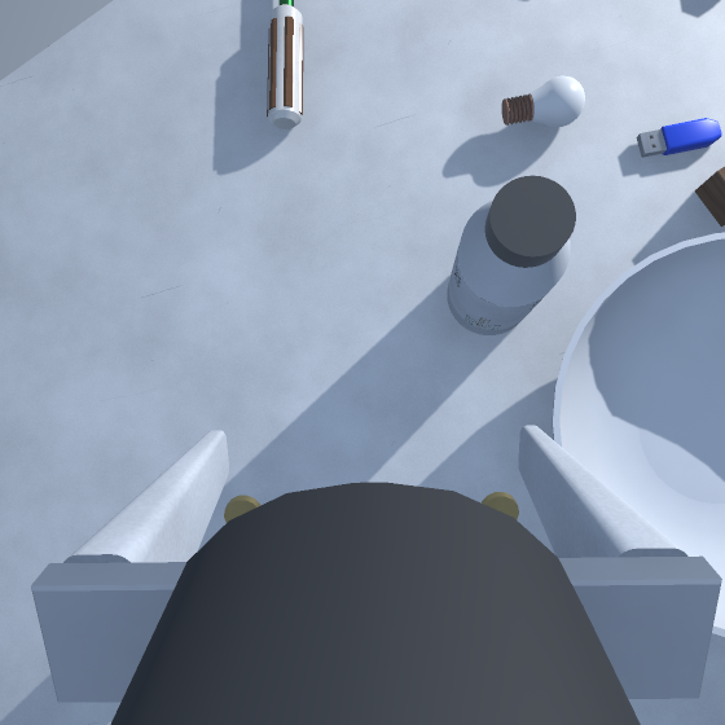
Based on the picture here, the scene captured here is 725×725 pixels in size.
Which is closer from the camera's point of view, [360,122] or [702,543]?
[702,543]

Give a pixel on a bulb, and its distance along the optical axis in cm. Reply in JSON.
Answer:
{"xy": [546, 104], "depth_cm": 31.2}

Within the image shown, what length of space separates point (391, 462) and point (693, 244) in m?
0.18

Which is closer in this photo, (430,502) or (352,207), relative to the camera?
(430,502)

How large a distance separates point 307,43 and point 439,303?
0.17 metres

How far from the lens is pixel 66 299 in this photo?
33.7 centimetres

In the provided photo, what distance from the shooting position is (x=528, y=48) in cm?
33.9

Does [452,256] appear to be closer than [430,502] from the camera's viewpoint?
No

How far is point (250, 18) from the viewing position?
0.35 metres

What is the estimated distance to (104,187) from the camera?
345 millimetres

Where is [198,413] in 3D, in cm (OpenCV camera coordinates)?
(-8.9, 2.8, 32.3)

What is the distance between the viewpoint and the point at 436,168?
0.33 m

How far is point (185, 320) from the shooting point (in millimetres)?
331

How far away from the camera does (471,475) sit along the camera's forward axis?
308 mm

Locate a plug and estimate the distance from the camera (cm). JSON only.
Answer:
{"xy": [680, 137], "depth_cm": 31.6}

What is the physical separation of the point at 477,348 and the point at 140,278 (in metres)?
0.19

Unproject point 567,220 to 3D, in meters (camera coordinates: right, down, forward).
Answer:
(0.072, -0.050, 0.210)

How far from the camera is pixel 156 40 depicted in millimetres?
356

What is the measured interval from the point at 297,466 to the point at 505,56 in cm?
25.8

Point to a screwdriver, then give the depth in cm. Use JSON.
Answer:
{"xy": [285, 66], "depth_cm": 32.7}

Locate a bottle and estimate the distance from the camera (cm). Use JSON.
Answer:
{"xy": [512, 255], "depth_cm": 21.3}
